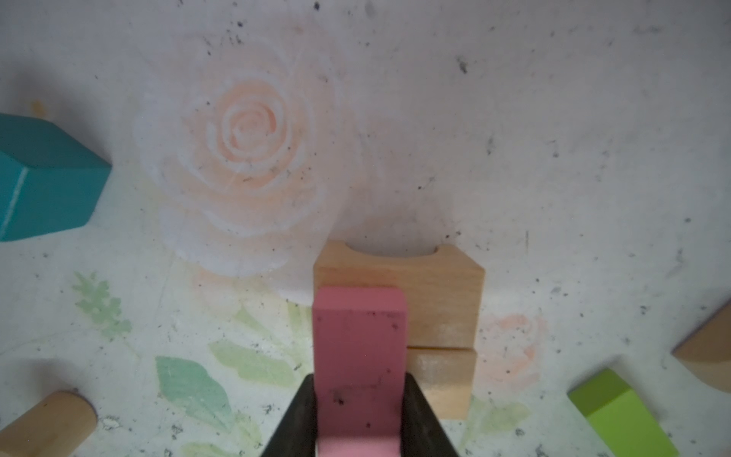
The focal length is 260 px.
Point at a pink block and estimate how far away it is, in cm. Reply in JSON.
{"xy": [359, 316], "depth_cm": 7.6}
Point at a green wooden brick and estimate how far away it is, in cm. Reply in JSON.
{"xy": [54, 175], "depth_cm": 9.0}
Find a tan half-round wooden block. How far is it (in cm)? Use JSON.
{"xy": [440, 280], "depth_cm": 8.8}
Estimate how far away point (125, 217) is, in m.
0.115
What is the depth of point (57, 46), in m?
0.099
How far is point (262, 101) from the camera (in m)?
0.103
